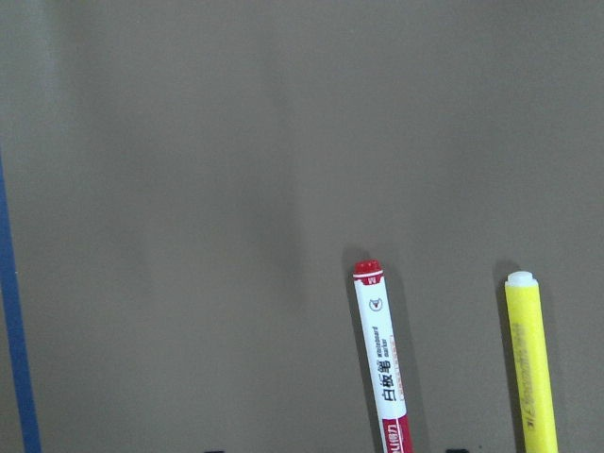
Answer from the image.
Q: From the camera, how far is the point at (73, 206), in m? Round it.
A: 0.25
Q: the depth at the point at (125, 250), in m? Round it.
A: 0.25
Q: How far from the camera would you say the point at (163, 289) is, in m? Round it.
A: 0.25
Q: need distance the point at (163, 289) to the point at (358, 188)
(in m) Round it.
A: 0.12
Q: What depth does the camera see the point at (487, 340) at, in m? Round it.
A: 0.24
